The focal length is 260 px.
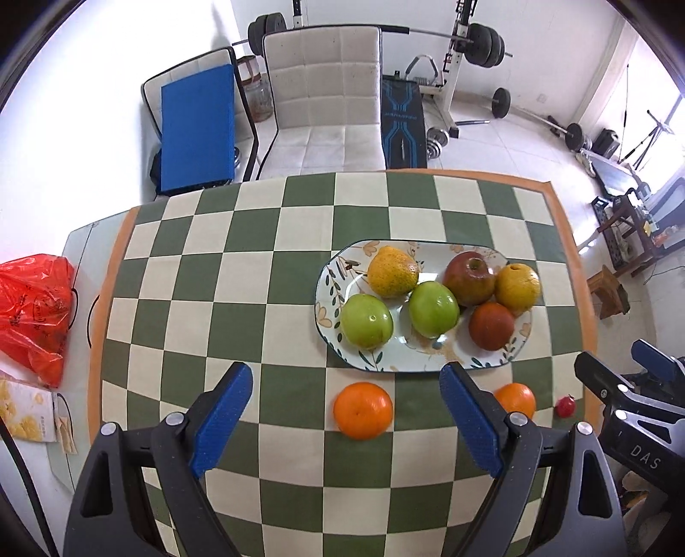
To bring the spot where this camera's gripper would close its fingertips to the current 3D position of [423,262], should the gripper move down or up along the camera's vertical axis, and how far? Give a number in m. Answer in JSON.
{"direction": "up", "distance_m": 0.071}

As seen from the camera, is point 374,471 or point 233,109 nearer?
point 374,471

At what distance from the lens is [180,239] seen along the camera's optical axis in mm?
362

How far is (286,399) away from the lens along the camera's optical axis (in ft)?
0.93

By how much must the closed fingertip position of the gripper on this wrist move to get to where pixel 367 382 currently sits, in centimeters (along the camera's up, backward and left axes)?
(-5.9, -12.8, -2.4)

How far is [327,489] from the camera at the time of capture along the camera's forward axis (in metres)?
0.24

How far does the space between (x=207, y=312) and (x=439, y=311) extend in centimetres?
28.9

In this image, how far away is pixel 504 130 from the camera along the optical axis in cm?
148.9

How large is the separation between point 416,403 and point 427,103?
2135 mm

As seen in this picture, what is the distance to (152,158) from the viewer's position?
0.74 meters

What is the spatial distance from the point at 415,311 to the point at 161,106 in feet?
3.70

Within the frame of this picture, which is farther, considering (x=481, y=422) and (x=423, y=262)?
(x=423, y=262)

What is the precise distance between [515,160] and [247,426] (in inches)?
79.12

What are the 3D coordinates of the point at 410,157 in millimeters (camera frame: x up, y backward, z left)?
(679, -1188, -336)

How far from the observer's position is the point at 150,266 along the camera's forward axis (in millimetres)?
349

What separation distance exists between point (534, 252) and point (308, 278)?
1.150 feet

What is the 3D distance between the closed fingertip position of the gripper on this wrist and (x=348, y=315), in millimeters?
131

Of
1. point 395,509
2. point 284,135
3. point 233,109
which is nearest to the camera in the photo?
point 395,509

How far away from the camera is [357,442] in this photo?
0.26 m

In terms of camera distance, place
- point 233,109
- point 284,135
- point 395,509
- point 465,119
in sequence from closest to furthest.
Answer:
point 395,509, point 233,109, point 284,135, point 465,119

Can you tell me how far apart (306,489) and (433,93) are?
2237mm

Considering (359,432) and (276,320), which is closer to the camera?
(359,432)

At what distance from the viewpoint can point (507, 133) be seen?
147.5 cm

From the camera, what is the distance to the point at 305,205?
1.211ft

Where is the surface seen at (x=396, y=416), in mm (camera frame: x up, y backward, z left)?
(-142, -272, -59)

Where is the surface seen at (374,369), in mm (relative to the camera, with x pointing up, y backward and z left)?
(-82, -265, -31)

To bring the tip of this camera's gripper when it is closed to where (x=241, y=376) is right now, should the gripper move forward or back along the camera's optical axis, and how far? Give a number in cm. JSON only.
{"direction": "back", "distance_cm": 2.7}
